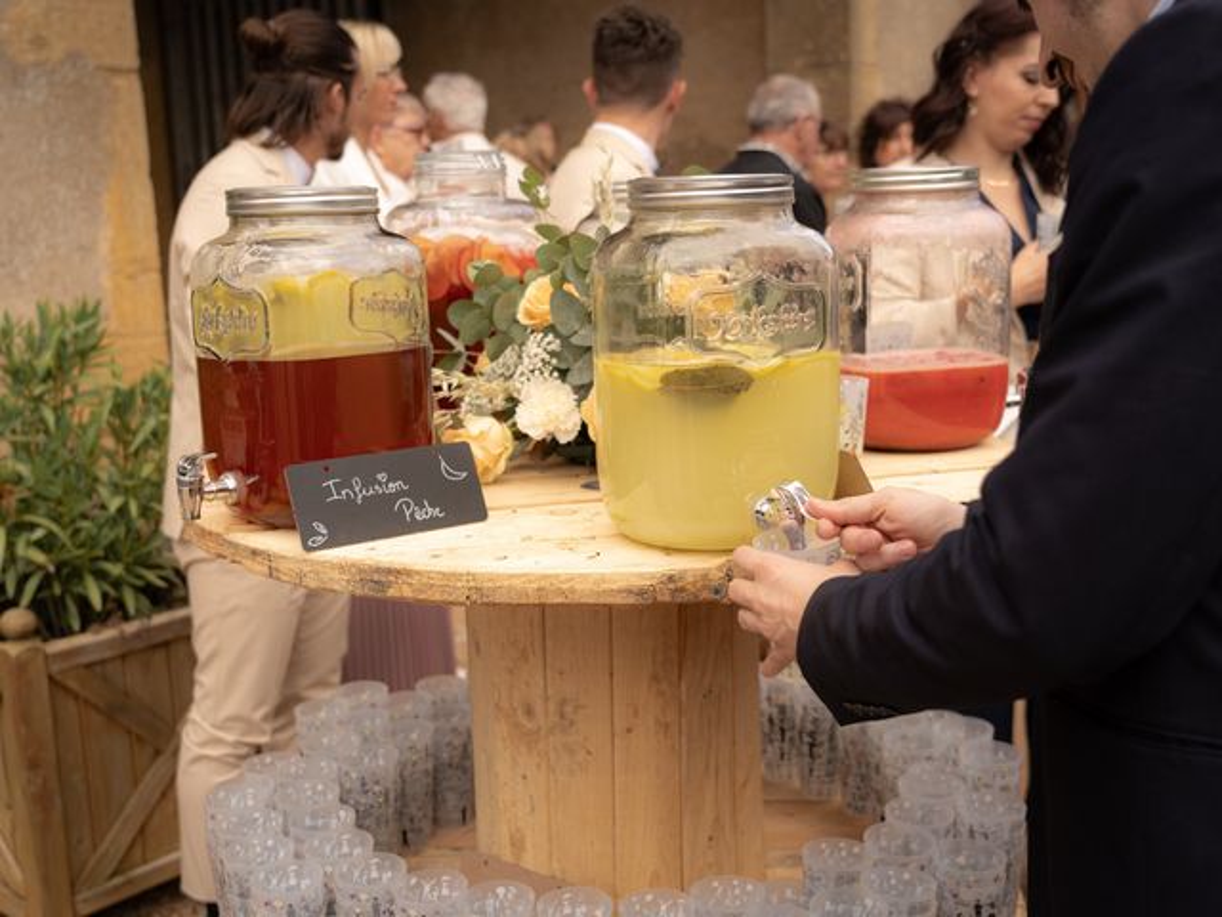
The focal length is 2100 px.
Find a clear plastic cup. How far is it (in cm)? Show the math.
Location: (415, 782)
Edge pixels: (415, 721), (415, 851)
Span in the image = 851 - 721 = 130 px
Real span: about 12.8 cm
Depth = focal length * real span / span in the image = 2100 * 12.8 / 130 = 206.8 cm
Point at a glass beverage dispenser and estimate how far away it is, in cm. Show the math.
Location: (713, 360)
Edge pixels: (697, 547), (724, 176)
Span in the image = sqrt((724 - 697)^2 + (547 - 176)^2) = 372 px
Real span: about 27.9 cm
Depth = focal length * real span / span in the image = 2100 * 27.9 / 372 = 157.5 cm
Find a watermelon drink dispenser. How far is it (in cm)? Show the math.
Location: (925, 306)
Edge pixels: (913, 169), (938, 447)
Span in the image = sqrt((938 - 913)^2 + (447 - 169)^2) = 279 px
Real span: about 25.2 cm
Depth = focal length * real span / span in the image = 2100 * 25.2 / 279 = 189.7 cm
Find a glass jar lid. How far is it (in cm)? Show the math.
Location: (709, 191)
Edge pixels: (629, 193), (793, 188)
Span in the image = sqrt((793 - 629)^2 + (193 - 188)^2) = 164 px
Real span: about 12.3 cm
Depth = focal length * real span / span in the image = 2100 * 12.3 / 164 = 157.5 cm
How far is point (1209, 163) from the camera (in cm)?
128.4
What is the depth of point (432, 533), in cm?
164.4
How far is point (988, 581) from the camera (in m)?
1.34
